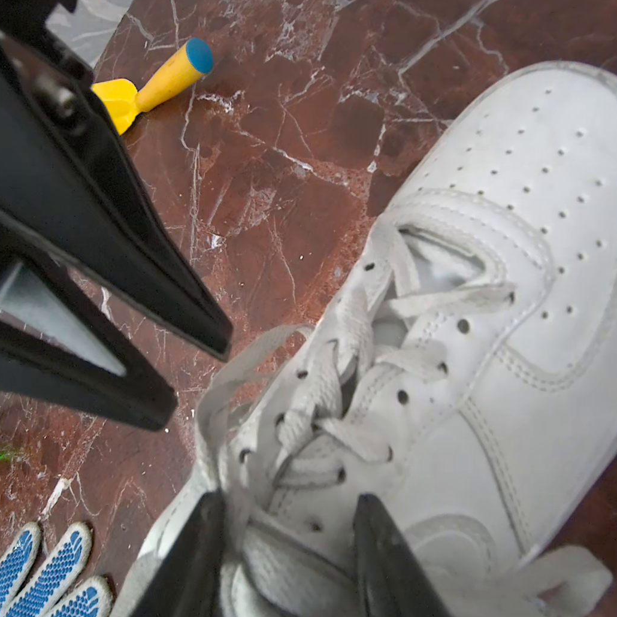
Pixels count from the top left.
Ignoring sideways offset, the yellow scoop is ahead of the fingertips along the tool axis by 29.4 centimeters.
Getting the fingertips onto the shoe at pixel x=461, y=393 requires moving 4.9 centimeters right, 1.3 centimeters up and 2.2 centimeters forward.
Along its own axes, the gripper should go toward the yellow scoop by 6.7 centimeters left and 8.8 centimeters up.
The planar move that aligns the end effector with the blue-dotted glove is 20.2 centimeters left and 26.0 centimeters down.
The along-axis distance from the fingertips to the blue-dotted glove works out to 10.8 centimeters.
